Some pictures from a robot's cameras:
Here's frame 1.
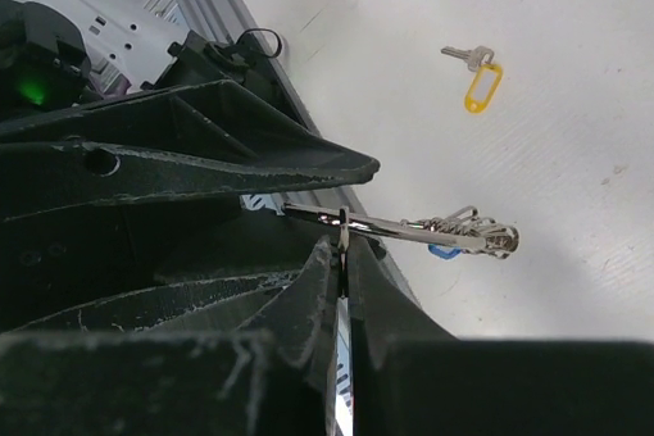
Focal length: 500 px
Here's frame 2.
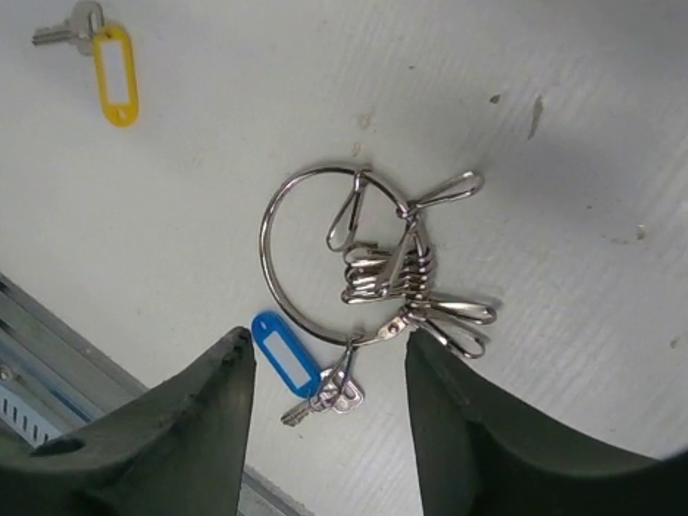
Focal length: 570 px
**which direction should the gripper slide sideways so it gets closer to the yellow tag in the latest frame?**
Left

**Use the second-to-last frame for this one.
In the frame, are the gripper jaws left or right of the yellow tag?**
Left

